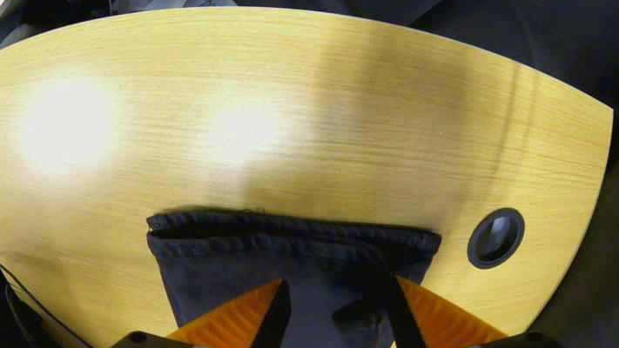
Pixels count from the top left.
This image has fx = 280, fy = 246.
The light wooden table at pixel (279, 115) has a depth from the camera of 15 centimetres.
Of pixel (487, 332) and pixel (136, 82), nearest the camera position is pixel (487, 332).
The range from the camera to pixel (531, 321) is 20 centimetres.
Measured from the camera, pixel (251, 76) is 15 centimetres away.
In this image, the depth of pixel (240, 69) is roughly 15 centimetres.
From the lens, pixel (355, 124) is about 15 centimetres away.
